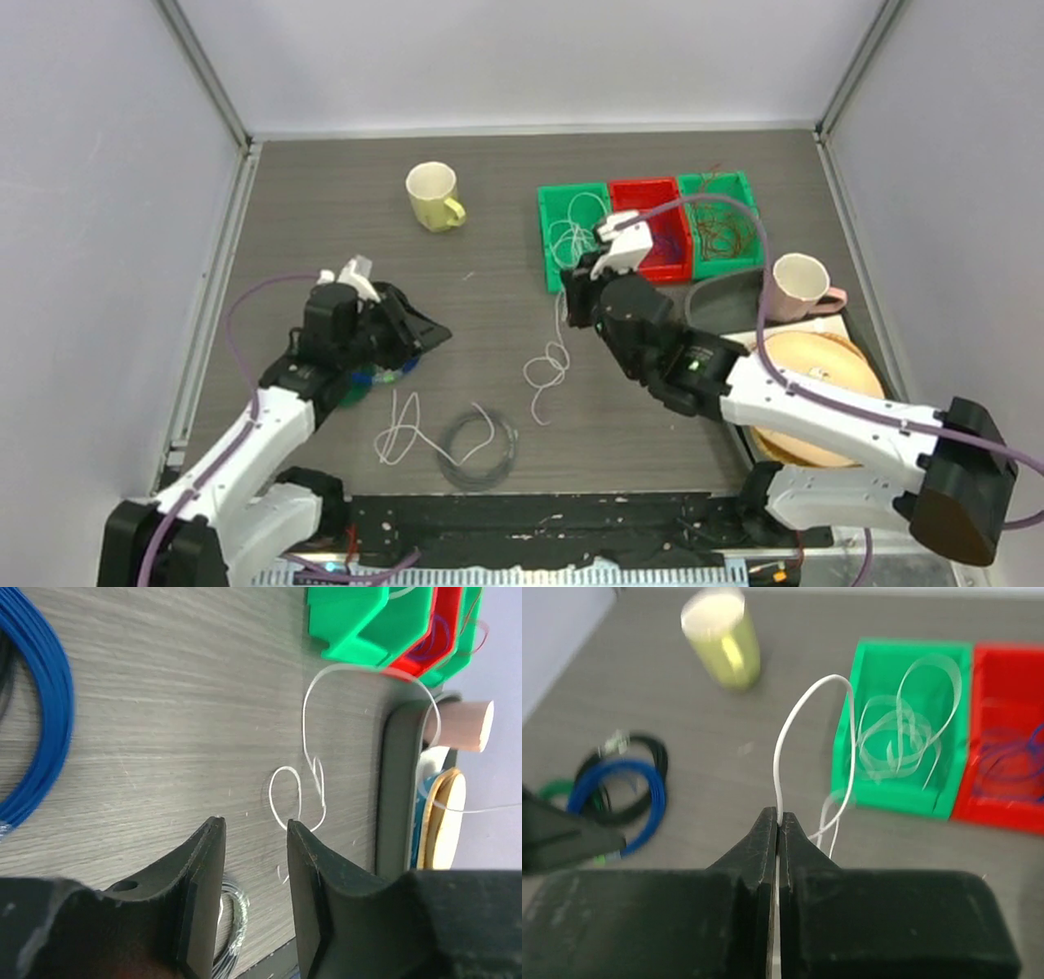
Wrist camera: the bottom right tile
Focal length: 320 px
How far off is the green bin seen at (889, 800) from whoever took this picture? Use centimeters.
32.5
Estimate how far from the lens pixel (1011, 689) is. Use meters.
0.359
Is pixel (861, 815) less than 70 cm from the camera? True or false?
True
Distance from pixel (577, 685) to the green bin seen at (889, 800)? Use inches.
22.5
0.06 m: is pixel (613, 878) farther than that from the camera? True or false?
False
